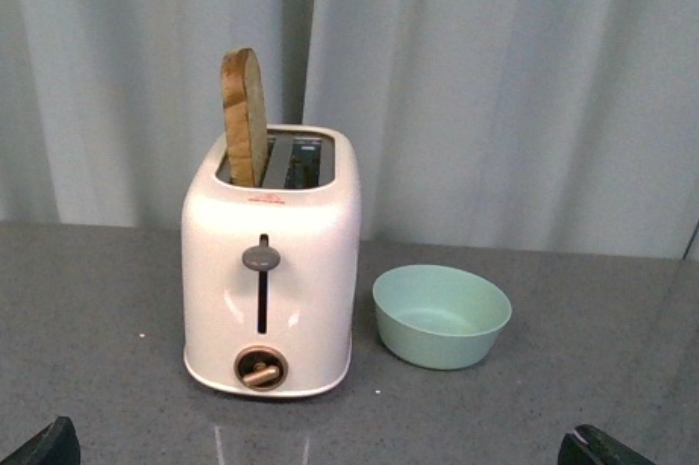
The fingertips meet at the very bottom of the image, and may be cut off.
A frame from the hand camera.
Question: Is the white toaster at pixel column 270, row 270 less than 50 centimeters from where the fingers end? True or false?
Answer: true

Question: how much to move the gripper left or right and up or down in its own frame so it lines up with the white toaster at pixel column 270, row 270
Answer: 0.2 centimeters left and 9.5 centimeters down

